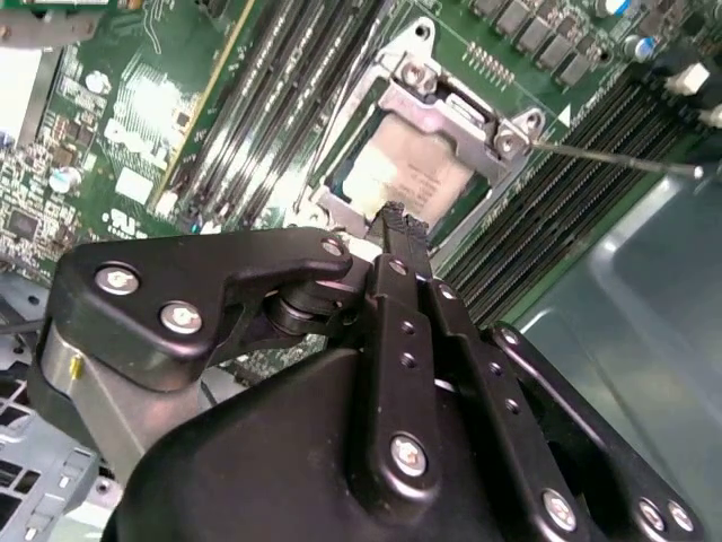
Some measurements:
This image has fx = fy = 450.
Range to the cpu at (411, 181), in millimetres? 182mm
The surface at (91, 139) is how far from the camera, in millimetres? 181mm
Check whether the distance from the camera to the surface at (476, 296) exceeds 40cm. No
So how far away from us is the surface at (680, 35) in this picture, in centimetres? 16.2cm
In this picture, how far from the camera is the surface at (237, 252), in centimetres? 9.2cm
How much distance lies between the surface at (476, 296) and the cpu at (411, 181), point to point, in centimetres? 6.9cm
